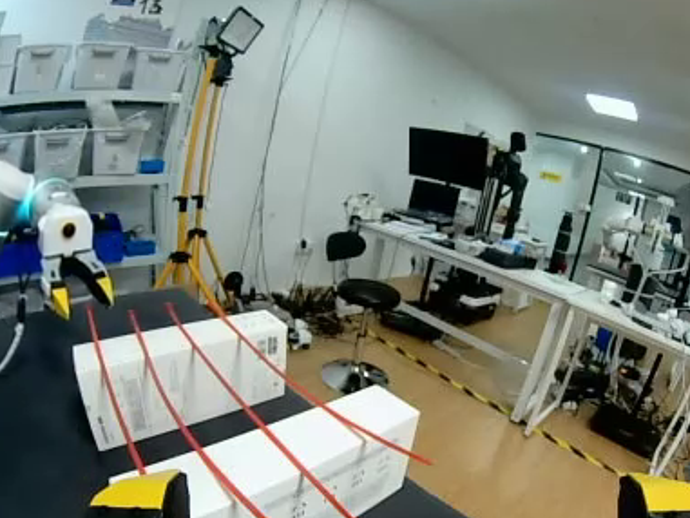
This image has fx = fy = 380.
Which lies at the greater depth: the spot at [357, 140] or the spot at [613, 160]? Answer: the spot at [613, 160]
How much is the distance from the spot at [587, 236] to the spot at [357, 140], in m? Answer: 3.69 meters
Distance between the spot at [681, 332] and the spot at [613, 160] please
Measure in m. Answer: 4.40 meters
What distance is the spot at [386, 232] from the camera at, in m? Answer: 2.36 meters
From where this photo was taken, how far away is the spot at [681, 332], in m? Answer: 1.08 meters
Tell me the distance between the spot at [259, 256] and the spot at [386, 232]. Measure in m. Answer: 1.04 meters
